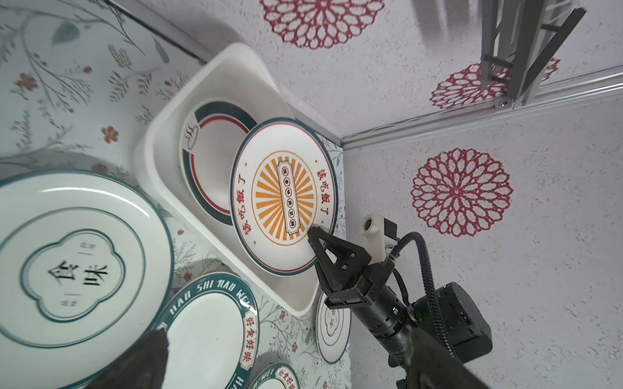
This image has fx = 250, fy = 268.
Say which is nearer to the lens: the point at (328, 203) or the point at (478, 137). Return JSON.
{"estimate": "point at (328, 203)"}
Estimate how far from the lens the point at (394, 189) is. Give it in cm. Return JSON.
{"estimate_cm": 75.4}
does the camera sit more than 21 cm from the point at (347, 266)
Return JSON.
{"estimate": true}
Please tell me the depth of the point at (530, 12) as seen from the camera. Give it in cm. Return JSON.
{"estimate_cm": 22.6}
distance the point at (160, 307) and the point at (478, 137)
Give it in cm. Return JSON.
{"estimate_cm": 74.1}
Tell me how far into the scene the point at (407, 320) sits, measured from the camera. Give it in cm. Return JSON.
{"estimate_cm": 30.8}
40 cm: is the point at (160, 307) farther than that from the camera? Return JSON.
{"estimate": false}
